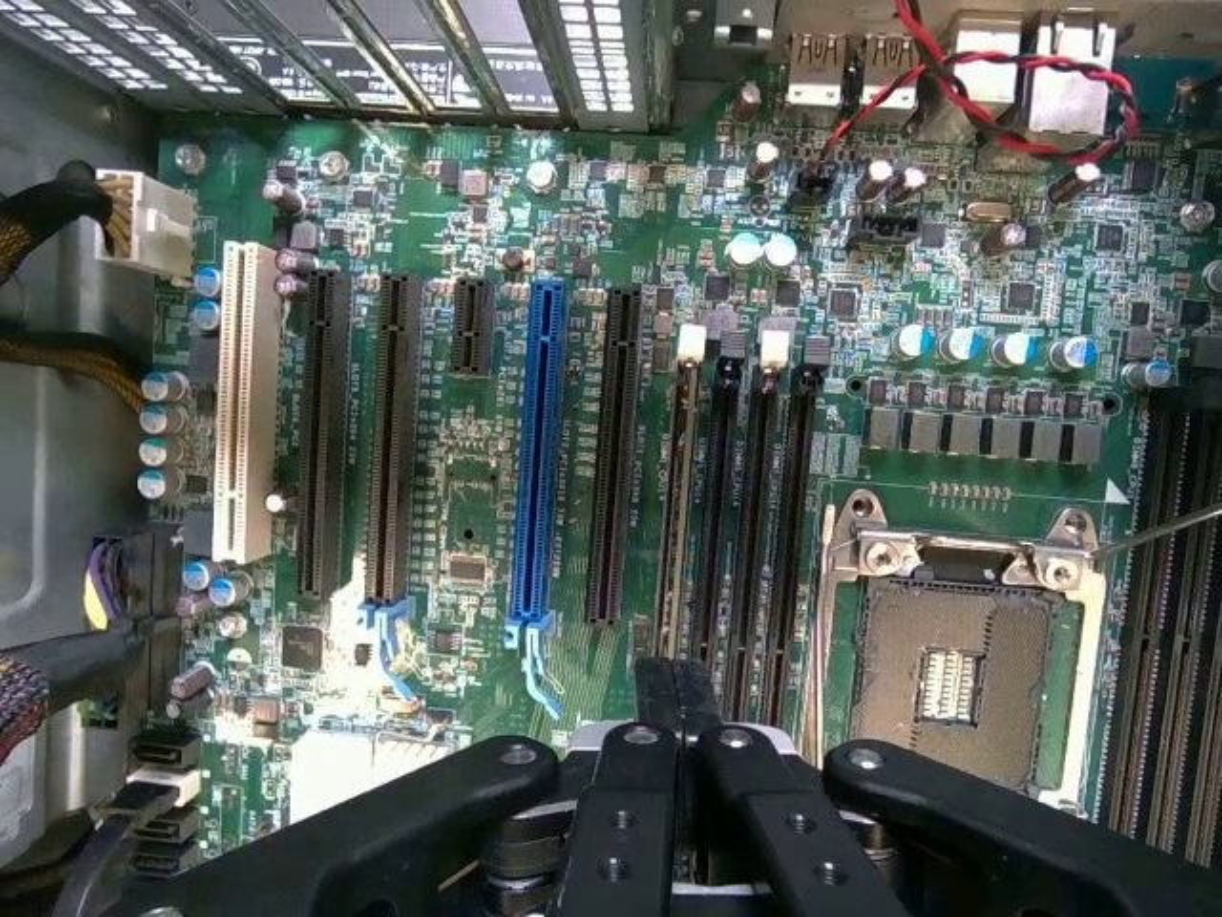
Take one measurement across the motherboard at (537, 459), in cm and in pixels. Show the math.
Real size ≈ 27.0 cm
Endpoints: (149, 477), (1146, 433)
Size in the image = √((1146 - 149)² + (477 - 433)²) = 998 px
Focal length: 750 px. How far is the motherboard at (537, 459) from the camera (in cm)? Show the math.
Distance = focal length · real size / size in the image = 750 · 27.0 / 998 = 20.3 cm
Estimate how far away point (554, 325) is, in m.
0.197
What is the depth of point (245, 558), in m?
0.201
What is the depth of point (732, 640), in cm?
20.3
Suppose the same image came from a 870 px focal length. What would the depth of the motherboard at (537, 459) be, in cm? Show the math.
Distance = focal length · real size / size in the image = 870 · 27.0 / 998 = 23.5 cm
